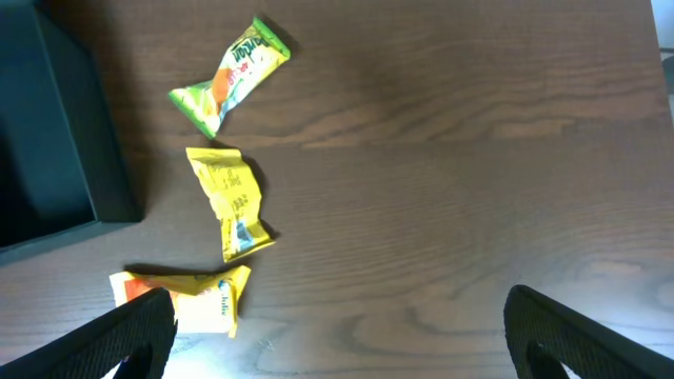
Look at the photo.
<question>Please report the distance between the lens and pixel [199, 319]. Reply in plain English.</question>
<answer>The range from the camera to pixel [199, 319] is 30.6 cm.</answer>
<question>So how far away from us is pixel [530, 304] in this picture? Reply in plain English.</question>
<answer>Pixel [530, 304] is at a depth of 8.2 cm.</answer>
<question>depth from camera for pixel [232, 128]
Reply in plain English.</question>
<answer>The depth of pixel [232, 128] is 35.4 cm.</answer>
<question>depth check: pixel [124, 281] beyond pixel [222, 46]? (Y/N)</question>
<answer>N</answer>
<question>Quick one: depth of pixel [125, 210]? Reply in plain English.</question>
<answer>Pixel [125, 210] has a depth from the camera of 30.3 cm.</answer>
